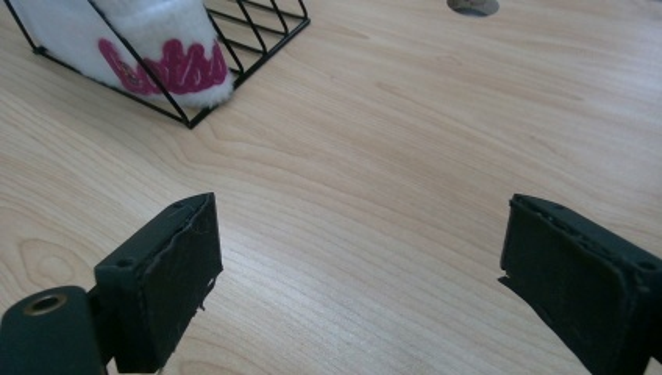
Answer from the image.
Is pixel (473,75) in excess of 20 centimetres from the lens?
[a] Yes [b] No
[a] Yes
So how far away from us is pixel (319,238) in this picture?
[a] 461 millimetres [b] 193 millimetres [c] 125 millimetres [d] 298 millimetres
[b] 193 millimetres
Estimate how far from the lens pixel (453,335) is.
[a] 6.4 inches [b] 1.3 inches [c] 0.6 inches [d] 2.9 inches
[a] 6.4 inches
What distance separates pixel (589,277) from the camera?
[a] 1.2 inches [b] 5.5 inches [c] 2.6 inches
[c] 2.6 inches
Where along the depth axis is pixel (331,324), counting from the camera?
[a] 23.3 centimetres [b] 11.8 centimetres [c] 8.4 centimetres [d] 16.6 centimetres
[d] 16.6 centimetres
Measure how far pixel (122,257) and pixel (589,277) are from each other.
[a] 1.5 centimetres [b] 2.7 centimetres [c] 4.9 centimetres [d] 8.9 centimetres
[d] 8.9 centimetres
